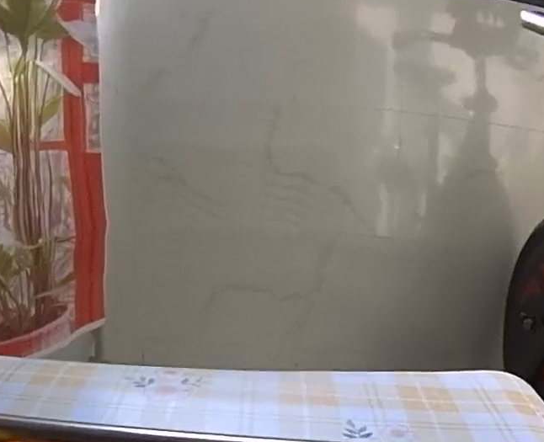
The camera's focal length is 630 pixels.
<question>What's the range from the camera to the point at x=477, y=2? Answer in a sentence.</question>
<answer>That's 1.41 m.</answer>
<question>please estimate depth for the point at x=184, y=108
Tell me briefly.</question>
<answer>1.43 m or so.</answer>
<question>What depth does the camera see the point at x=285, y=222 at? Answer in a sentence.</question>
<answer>It's 1.49 m away.</answer>
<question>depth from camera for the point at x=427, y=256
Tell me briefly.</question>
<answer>1.52 m from the camera.</answer>
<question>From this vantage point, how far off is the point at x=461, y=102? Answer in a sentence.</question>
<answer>The depth is 1.46 m.</answer>
